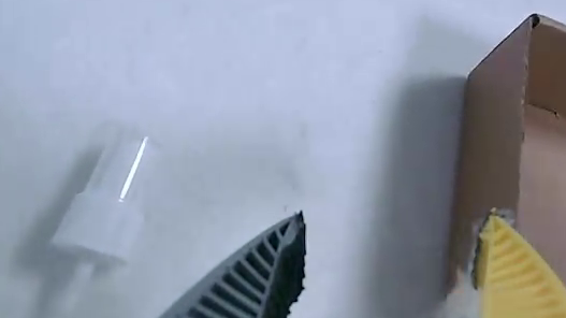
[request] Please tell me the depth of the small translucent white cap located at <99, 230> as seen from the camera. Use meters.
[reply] 0.159 meters.
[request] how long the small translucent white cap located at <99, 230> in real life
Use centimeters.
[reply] 5.0 centimeters.
